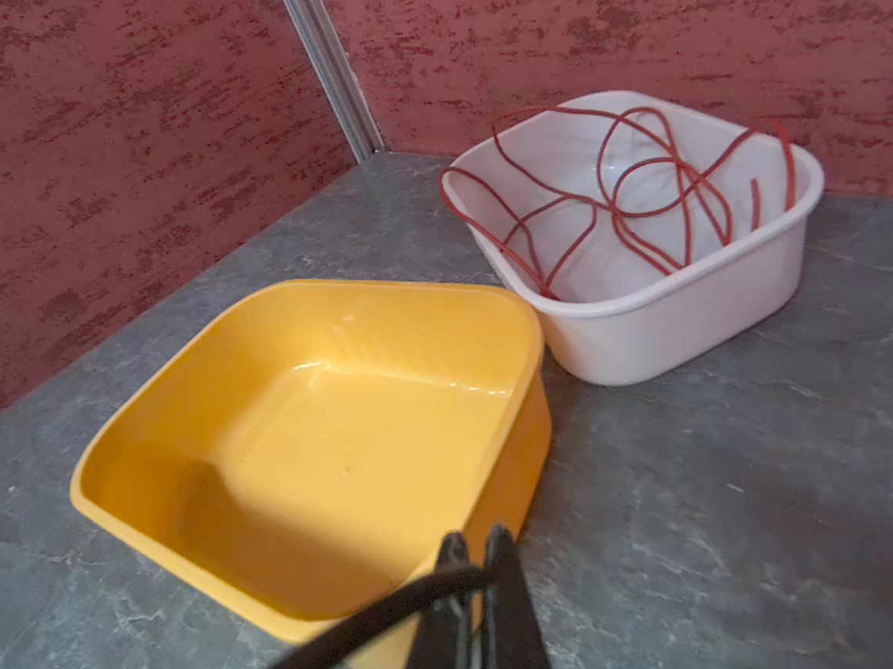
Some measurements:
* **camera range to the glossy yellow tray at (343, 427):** 32.2 centimetres.
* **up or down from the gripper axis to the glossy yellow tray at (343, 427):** Down.
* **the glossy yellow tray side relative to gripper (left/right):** Left.
